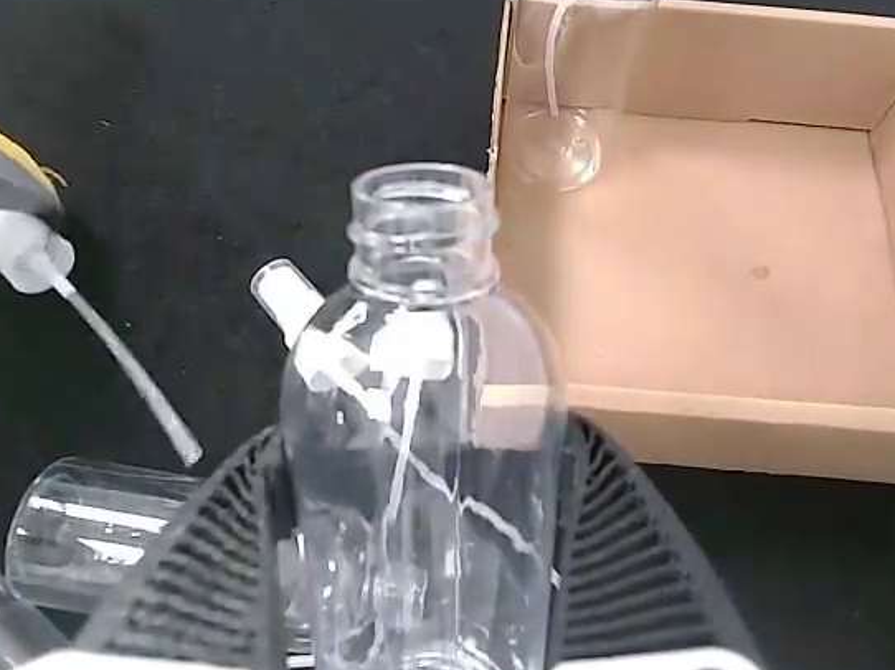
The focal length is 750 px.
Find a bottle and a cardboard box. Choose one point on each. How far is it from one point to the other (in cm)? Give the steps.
Bottle: at (423, 418), depth ≈ 10.9 cm
Cardboard box: at (762, 291), depth ≈ 26.7 cm
Difference across the image ≈ 11.8 cm
Depth difference = 26.7 − 10.9 = 15.8 cm
Distance = √(difference across the image² + depth difference²) = √(11.8² + 15.8²) = 19.7 cm
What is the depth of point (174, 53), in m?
0.304
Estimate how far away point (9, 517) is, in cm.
23.4
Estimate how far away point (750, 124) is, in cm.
29.7
